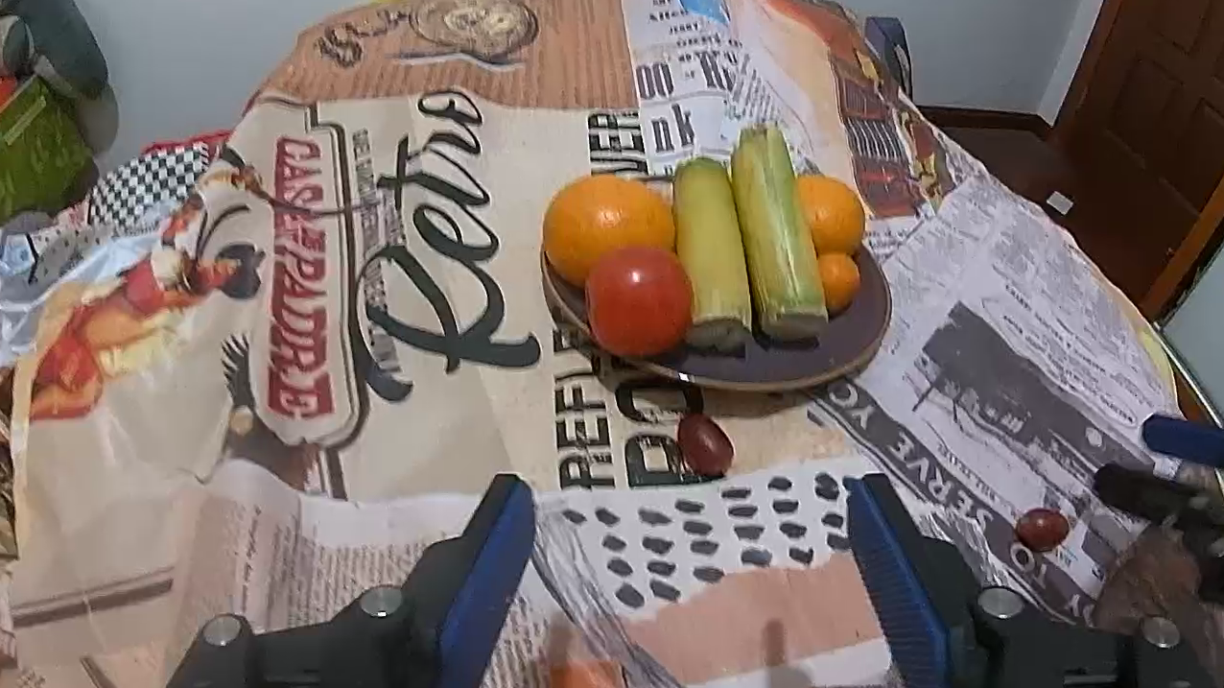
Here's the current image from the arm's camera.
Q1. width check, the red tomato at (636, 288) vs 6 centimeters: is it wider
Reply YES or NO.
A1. NO

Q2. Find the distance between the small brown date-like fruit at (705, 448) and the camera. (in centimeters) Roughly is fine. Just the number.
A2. 25

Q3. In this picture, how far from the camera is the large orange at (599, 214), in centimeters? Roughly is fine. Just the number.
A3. 27

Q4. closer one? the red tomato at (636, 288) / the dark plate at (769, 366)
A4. red tomato

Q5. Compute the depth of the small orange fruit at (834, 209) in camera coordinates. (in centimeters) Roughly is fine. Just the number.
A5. 33

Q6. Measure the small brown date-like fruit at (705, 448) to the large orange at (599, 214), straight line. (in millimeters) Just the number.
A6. 119

